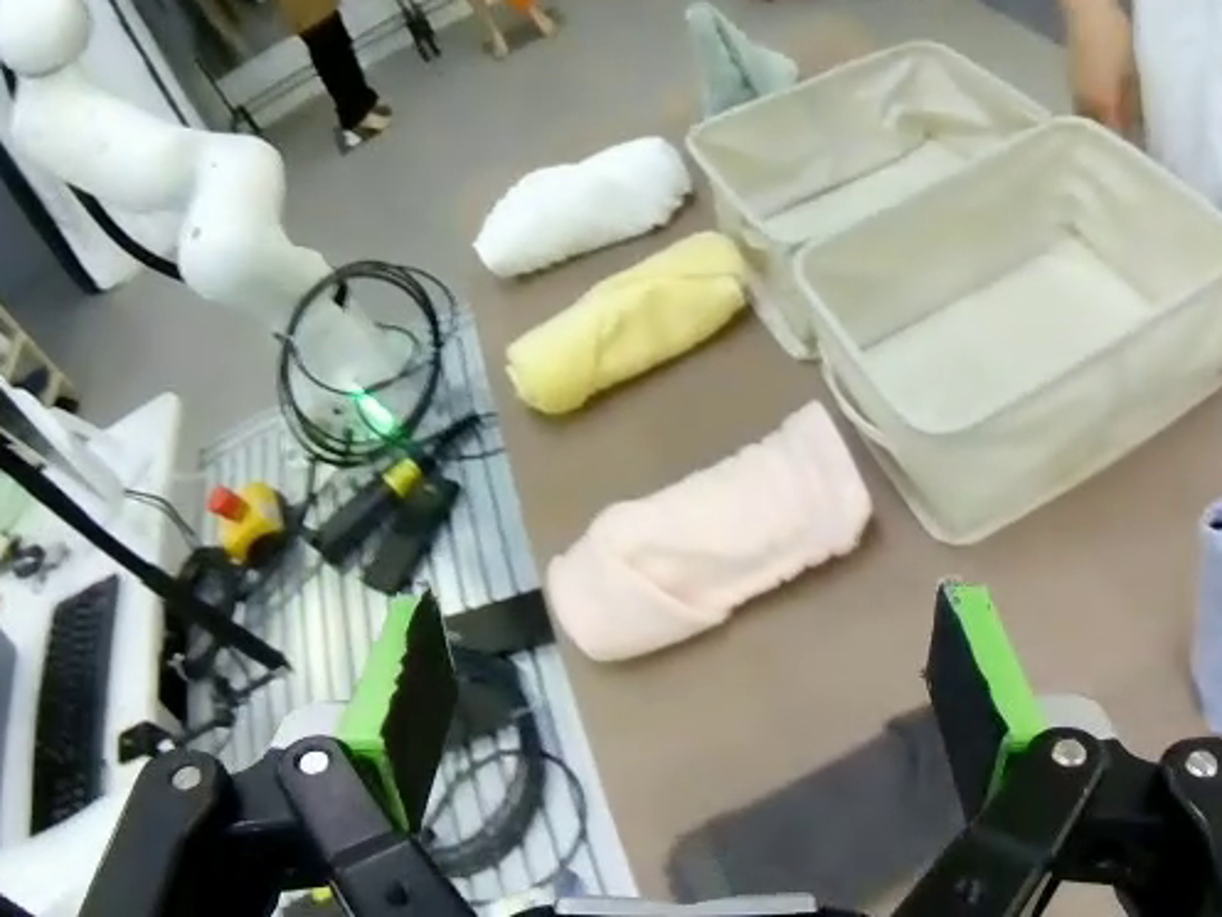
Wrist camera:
the pink roll @ [710, 536] width (m): 0.099
the dark grey roll @ [833, 822] ↔ the pink roll @ [710, 536] distance (m): 0.215
approx. length of the pink roll @ [710, 536] (m): 0.236
